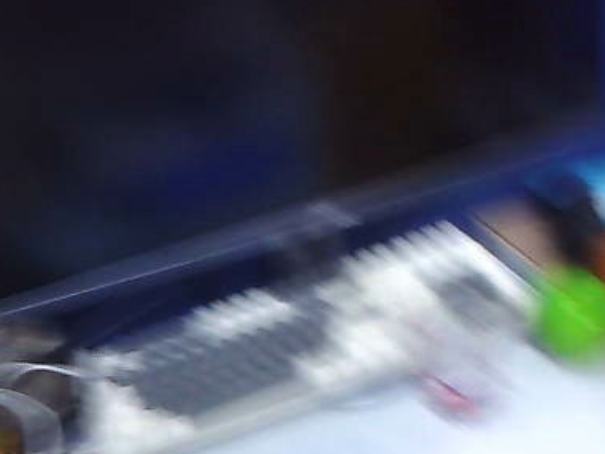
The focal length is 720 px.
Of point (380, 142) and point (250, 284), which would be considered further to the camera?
point (250, 284)

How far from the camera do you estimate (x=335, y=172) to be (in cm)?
62.8

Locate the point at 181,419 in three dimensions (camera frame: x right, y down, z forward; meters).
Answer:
(-0.110, 0.176, 0.653)

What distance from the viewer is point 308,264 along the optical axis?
773mm

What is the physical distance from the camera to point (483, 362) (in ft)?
2.040

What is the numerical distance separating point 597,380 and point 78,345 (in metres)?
0.501

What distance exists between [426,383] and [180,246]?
25.9cm

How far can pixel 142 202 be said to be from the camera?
577 millimetres

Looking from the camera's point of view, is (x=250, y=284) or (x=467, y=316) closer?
(x=467, y=316)

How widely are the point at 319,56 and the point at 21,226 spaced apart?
0.878ft

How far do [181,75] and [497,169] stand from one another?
0.318 metres

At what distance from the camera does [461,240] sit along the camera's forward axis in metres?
0.824

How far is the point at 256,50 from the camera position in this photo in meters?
0.556

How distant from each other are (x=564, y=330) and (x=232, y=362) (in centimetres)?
31.3

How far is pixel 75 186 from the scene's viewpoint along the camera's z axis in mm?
552

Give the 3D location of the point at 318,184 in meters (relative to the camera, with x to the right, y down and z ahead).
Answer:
(0.014, -0.037, 0.627)

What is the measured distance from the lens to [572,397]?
0.662 meters

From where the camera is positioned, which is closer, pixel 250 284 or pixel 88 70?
pixel 88 70

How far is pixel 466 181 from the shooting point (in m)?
0.682

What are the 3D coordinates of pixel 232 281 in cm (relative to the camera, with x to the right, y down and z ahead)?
(-7.8, 6.1, 79.7)

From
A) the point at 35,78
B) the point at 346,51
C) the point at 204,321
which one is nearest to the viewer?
the point at 35,78

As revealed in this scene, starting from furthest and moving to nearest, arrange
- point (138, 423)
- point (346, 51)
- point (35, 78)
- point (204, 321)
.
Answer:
point (204, 321)
point (138, 423)
point (346, 51)
point (35, 78)

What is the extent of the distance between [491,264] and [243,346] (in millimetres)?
280
